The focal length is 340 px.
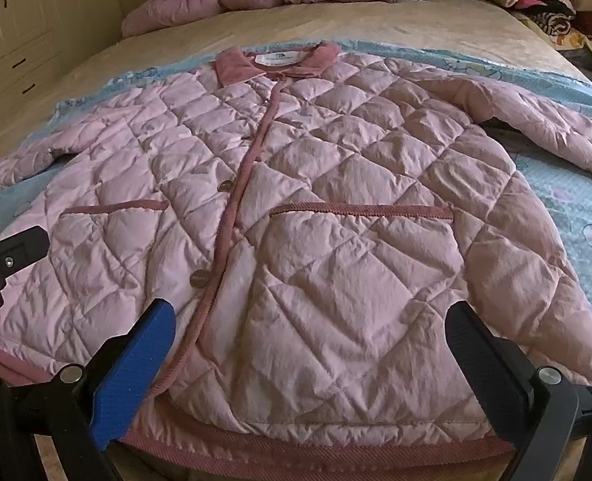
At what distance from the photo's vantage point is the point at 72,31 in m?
1.725

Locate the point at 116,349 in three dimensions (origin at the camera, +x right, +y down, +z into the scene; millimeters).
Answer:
(-50, 31, 80)

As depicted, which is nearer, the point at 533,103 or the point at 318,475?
the point at 318,475

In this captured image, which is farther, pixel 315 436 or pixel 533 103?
pixel 533 103

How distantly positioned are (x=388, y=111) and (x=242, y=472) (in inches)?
15.18

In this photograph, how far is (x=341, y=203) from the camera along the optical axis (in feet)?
0.858

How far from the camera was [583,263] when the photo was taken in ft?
0.680

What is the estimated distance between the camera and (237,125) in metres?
0.387

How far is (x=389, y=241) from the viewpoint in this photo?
0.228 metres

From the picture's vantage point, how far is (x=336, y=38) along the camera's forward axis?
723 millimetres

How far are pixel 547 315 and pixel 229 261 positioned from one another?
219 millimetres

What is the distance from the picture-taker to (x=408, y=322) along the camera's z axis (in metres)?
0.186

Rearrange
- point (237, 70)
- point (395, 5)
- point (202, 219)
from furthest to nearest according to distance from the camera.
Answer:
point (395, 5), point (237, 70), point (202, 219)

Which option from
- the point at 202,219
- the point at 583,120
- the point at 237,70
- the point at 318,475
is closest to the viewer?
the point at 318,475

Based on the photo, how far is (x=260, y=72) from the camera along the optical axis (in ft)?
1.678

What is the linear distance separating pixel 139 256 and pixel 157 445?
14.8cm

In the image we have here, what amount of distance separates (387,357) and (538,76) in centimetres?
68.8

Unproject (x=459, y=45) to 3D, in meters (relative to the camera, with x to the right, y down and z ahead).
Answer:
(0.406, -0.477, 0.654)

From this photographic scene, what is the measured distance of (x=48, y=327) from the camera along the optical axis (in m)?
0.212

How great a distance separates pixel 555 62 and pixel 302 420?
93.6 cm

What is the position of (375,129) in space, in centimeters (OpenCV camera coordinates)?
(8.6, -12.1, 34.4)

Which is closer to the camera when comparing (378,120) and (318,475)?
(318,475)
